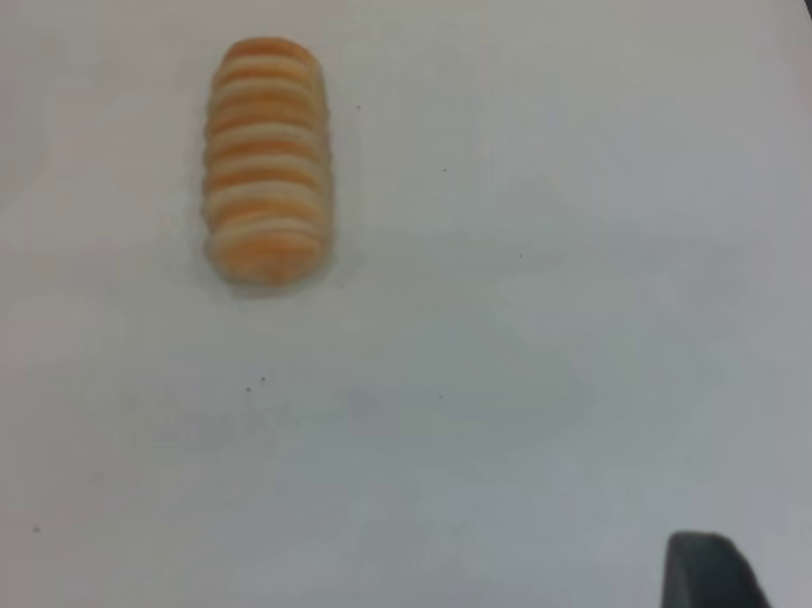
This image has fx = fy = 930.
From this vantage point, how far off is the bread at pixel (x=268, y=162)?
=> It's 18 in away.
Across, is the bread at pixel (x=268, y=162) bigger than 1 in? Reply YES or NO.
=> YES
